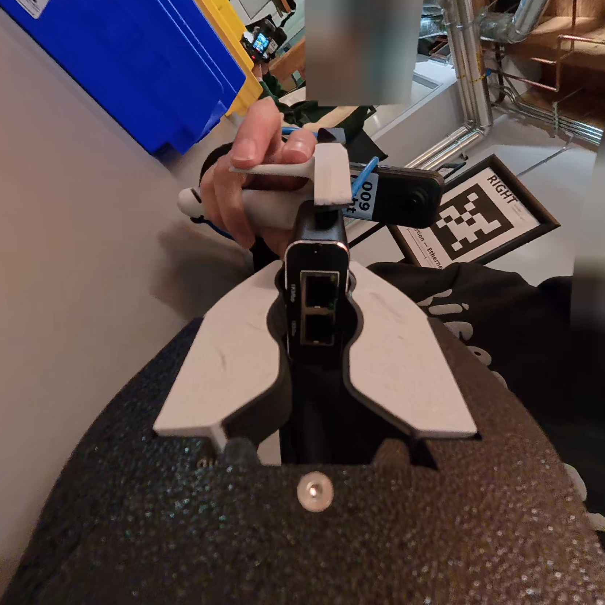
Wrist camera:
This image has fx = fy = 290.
The distance between the lens and the surface at (504, 104) is 3.45 meters.
In this photo, of the surface at (247, 150) and the surface at (504, 264), the more distant one is the surface at (504, 264).
As for the surface at (30, 224) and the surface at (548, 16), the farther away is the surface at (548, 16).
The camera is separated from the surface at (556, 374) by 0.31 meters.
From where the picture was taken, the surface at (514, 6) is about 2.68 meters away.
The Euclidean distance from the surface at (247, 150) to the surface at (30, 224) measures 0.13 meters.
As the crow flies, the surface at (504, 264) to the surface at (514, 6) is 2.60 meters.
